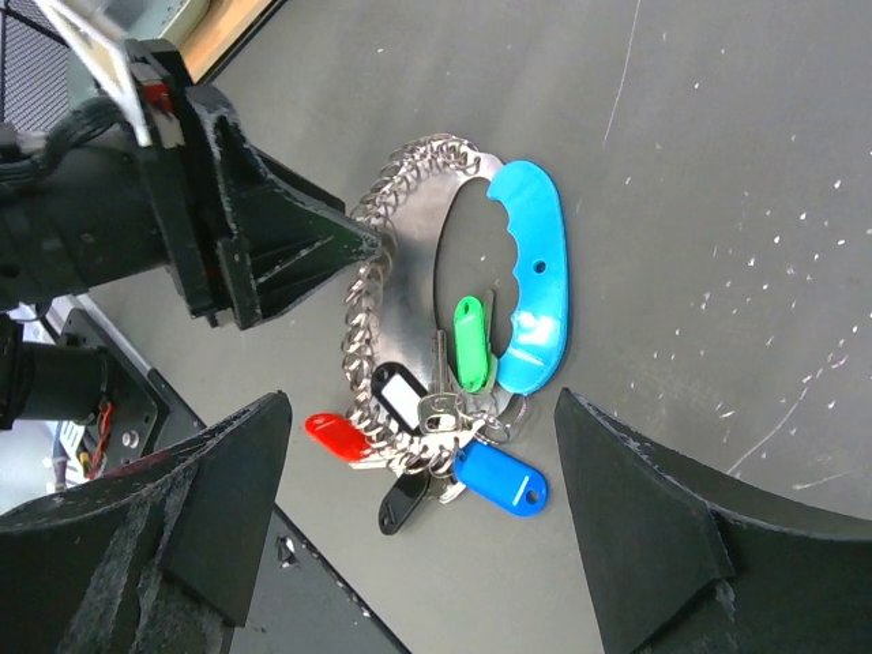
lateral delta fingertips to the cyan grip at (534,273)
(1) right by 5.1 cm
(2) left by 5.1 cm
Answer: (1) right by 5.1 cm
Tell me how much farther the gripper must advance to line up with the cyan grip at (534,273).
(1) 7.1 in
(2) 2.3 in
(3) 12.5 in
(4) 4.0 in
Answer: (4) 4.0 in
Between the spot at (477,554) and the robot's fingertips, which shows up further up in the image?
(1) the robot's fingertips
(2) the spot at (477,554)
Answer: (1) the robot's fingertips
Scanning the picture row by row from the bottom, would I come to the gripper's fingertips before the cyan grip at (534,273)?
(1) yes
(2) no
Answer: (1) yes
